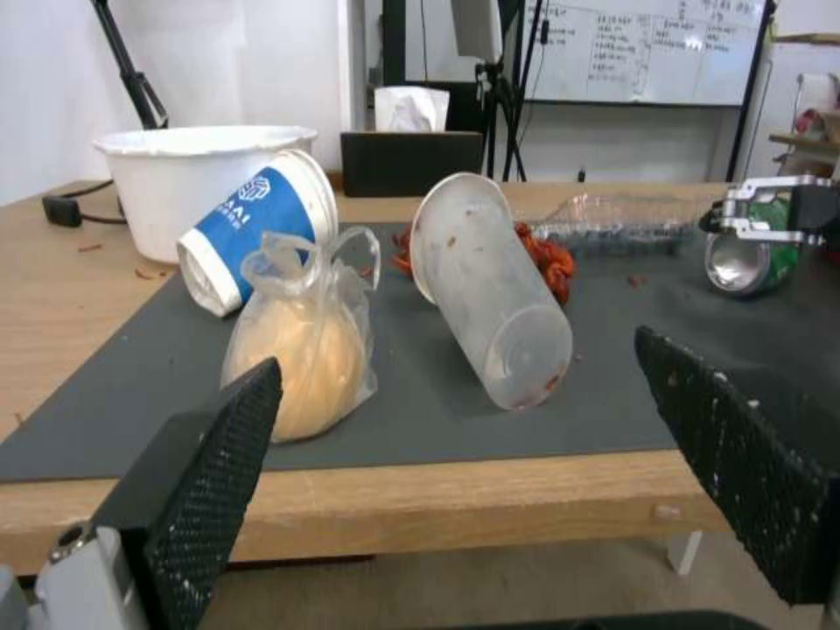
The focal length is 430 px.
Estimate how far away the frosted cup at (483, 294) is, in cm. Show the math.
Physical size ≈ 6.6 cm
Edge pixels: (443, 316), (537, 267)
Apparent size = √((537 − 443)² + (316 − 267)²) = 106 px
Depth = focal length × physical size / apparent size = 430 × 6.6 / 106 = 26.8 cm
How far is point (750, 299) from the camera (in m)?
0.398
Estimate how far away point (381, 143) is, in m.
0.672
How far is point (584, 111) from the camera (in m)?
2.703
